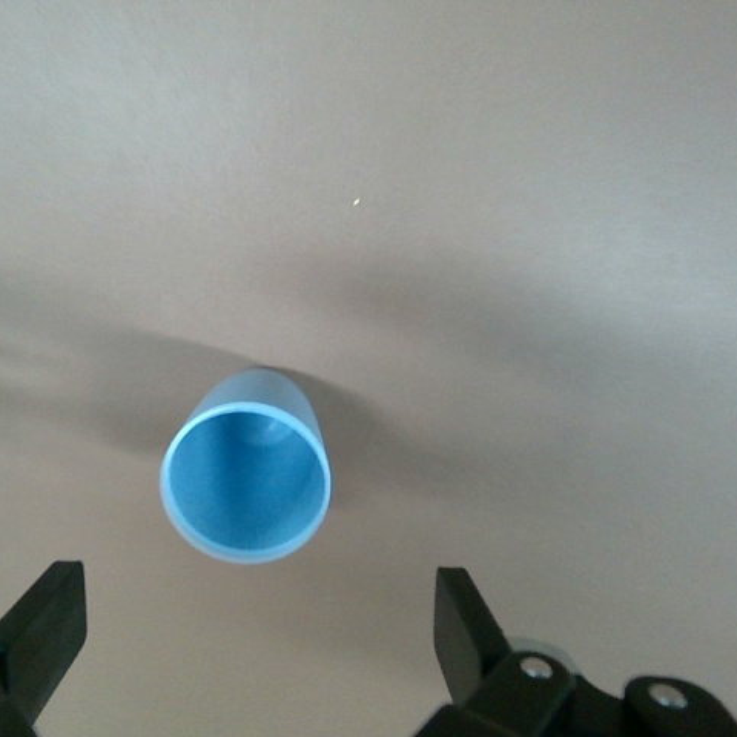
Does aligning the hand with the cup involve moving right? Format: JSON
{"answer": false}

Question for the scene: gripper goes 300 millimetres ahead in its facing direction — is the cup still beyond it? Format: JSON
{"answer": false}

